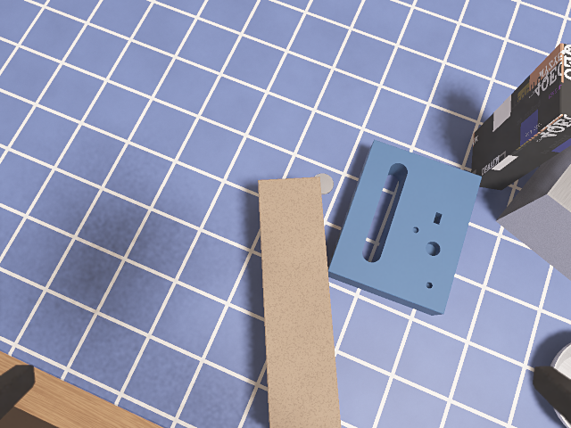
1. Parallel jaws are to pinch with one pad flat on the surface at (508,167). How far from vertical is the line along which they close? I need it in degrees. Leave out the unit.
90
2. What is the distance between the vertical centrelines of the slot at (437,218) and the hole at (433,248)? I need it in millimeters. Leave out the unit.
31
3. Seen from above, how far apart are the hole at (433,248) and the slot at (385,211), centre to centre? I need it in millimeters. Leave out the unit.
58
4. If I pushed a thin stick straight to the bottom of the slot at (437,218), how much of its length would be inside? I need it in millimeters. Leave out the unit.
11
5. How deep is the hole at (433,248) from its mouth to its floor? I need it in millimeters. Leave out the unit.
13
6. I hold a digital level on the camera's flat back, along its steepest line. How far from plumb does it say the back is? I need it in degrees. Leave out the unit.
75
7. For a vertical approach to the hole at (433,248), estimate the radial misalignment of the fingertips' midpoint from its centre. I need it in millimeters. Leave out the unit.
171
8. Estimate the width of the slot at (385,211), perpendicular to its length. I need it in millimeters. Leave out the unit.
19
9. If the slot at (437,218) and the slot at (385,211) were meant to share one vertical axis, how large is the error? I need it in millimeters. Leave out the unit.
52
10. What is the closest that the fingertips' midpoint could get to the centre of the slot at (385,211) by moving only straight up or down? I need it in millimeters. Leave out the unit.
162
